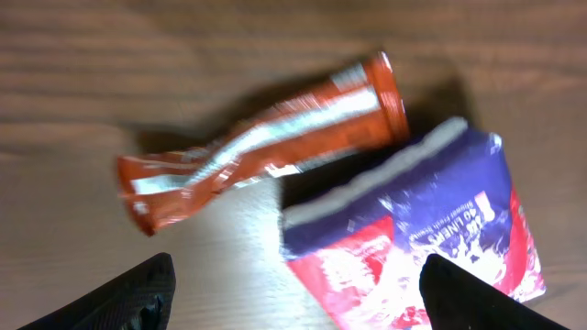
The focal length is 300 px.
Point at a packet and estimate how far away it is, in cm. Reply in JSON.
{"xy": [428, 204], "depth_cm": 15.1}
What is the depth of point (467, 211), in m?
0.153
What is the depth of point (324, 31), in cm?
17.1
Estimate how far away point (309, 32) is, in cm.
17.0
